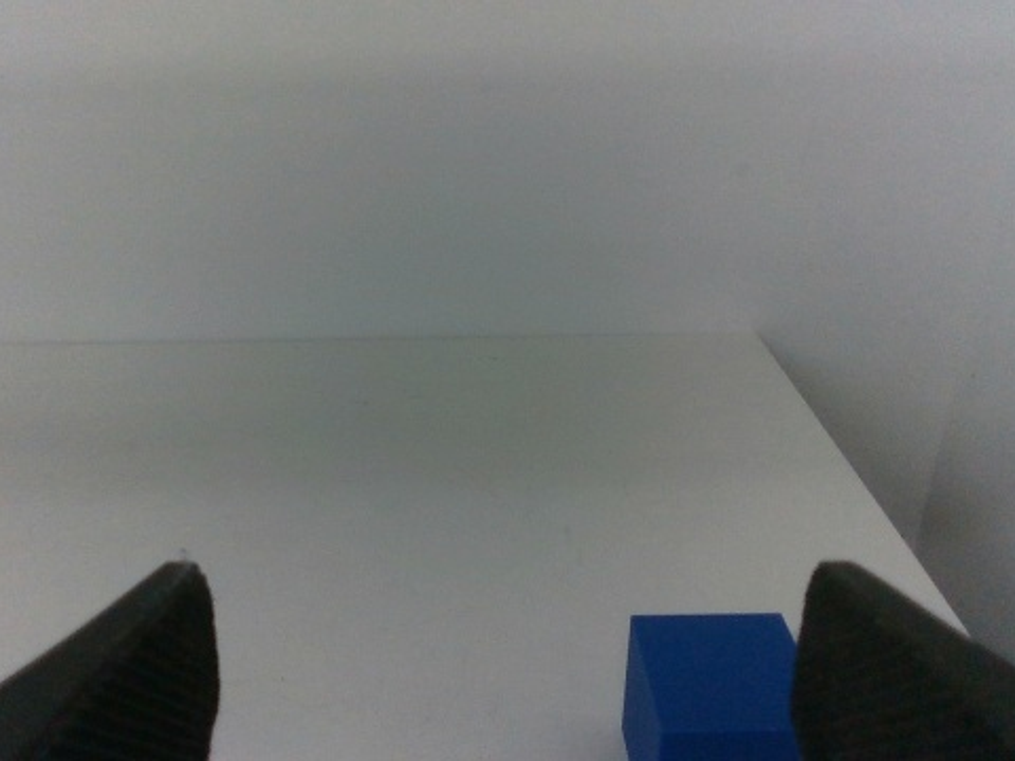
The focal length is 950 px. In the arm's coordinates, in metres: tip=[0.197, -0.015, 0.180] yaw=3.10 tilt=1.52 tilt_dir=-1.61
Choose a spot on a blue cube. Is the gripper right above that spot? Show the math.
Blue cube: pixel (709, 681)
Going straight down, the gripper lands: below the image
Error right in the image ≈ 0.066 m
Error up in the image ≈ 0.128 m
Image right, in the arm's axes = (cos(yaw), sin(yaw)) = (cos(3.10), sin(3.10)) = (-0.999, 0.042)
Image up, in the arm's axes = (-sin(yaw), cos(yaw)) = (-0.042, -0.999)
Move = error right · image right + error up · image up = 0.066 · (-0.999, 0.042) + 0.128 · (-0.042, -0.999) = (-0.071, -0.125) m
New position = tip + move = (0.197, -0.015) + (-0.071, -0.125) = (0.126, -0.140) m
Length of the move = √((-0.071)² + (-0.125)²) = 0.144 m
Lined up (within 0.02 m)? 0.144 ≥ 0.02, so no
